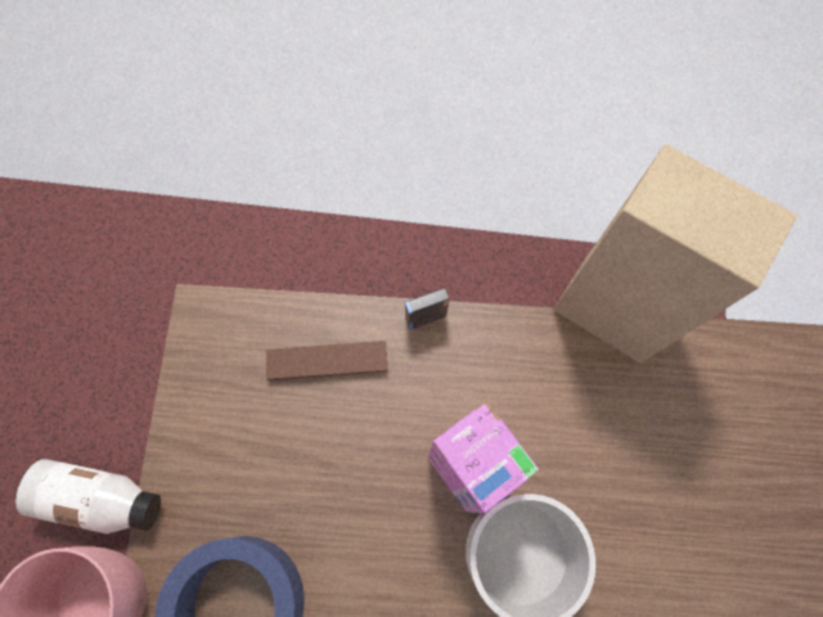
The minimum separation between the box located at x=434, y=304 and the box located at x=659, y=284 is 10.1 cm.
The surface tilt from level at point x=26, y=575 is 89 deg.
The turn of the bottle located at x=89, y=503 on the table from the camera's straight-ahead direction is 78 deg.
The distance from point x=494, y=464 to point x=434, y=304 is 17.3 cm.
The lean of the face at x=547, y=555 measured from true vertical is 90 deg.
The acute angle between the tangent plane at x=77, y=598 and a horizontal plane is 0 deg.
